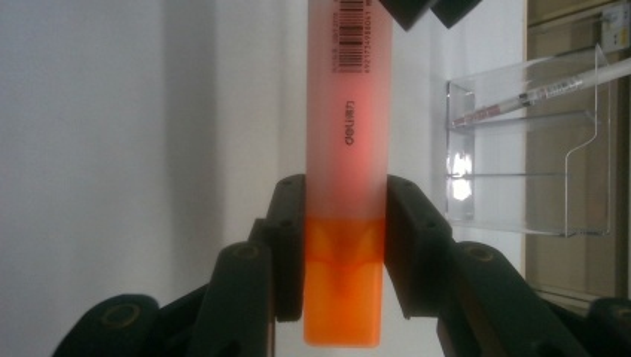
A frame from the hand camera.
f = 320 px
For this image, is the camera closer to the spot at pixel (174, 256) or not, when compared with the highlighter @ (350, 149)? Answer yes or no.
no

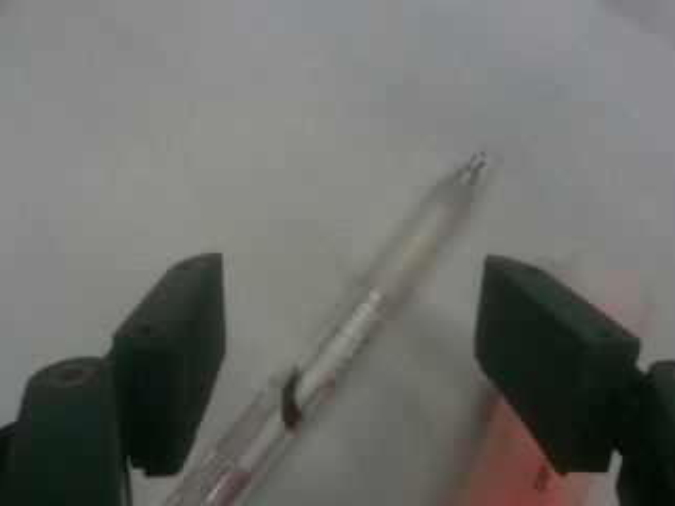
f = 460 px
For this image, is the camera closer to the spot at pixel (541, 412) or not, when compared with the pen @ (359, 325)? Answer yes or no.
yes

